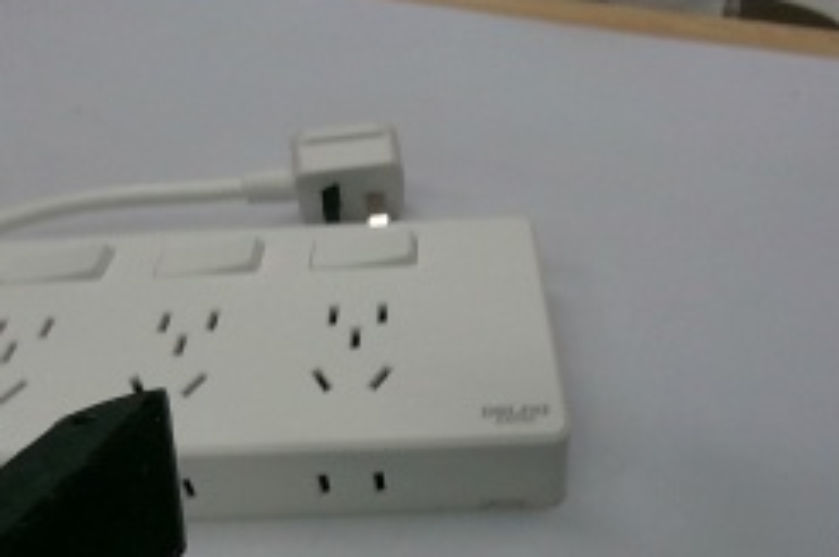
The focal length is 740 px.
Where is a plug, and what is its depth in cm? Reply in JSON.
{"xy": [344, 154], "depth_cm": 23.5}
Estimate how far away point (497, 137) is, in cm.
30.5
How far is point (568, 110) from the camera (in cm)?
32.1
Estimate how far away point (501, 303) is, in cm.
19.2
